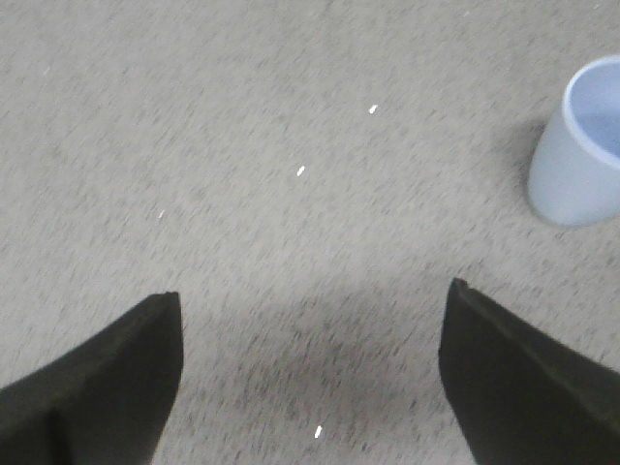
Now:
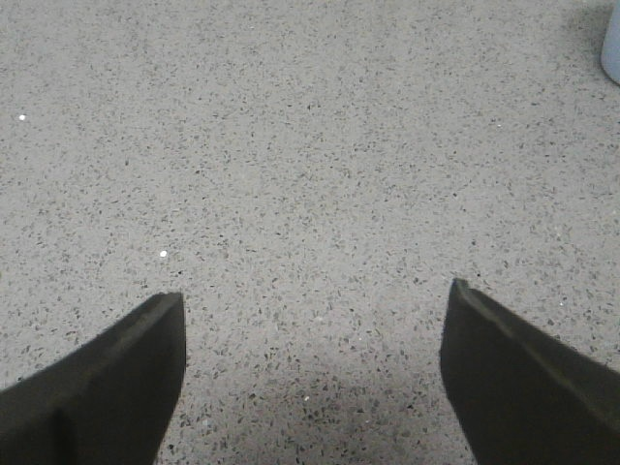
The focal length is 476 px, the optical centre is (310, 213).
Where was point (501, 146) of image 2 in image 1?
[432, 297]
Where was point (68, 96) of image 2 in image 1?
[20, 260]
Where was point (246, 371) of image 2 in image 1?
out of view
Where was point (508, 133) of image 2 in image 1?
[439, 280]
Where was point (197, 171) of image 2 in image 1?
hidden
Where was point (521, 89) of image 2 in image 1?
[451, 228]
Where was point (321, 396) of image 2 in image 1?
out of view
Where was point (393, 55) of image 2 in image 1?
[332, 192]
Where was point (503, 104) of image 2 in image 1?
[434, 246]
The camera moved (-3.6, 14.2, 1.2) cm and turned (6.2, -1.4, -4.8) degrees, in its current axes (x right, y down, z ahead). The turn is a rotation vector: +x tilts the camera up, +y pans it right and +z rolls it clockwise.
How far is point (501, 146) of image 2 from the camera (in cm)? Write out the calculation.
In image 1: (432, 297)
Lens distortion: small
Corrected for the turn = (432, 297) rotated by (-6.2, 1.4, 4.8) degrees = (438, 363)
Disparity in y = 363 − 146 = 217 px
Pixels from centre = 363 − 213 = 150 px
Depth = (focal length × move down − pixels from centre × move ahead) / disparity = (476 × 14.2 − 150 × 1.2) / 217 = (6759.2 − 180) / 217 = 6579.2 / 217 = 30.3 cm
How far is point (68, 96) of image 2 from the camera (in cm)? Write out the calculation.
In image 1: (20, 260)
Lens distortion: small
Corrected for the turn = (20, 260) rotated by (-6.2, 1.4, 4.8) degrees = (27, 287)
Disparity in y = 287 − 96 = 191 px
Pixels from centre = 287 − 213 = 74 px
Depth = (focal length × move down − pixels from centre × move ahead) / disparity = (476 × 14.2 − 74 × 1.2) / 191 = (6759.2 − 88.8) / 191 = 6670.4 / 191 = 34.9 cm
